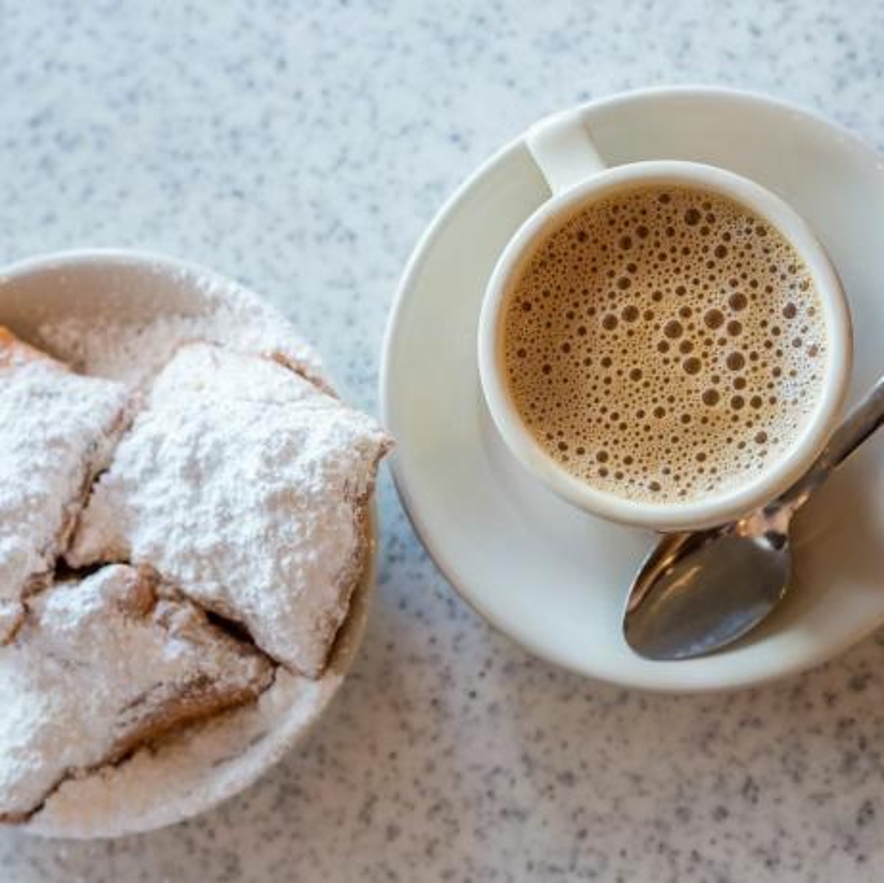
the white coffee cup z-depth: 50 cm
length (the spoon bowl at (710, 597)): 5 cm
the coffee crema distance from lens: 51 cm
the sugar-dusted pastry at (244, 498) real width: 7 cm
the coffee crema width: 7 cm
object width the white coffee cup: 9 cm
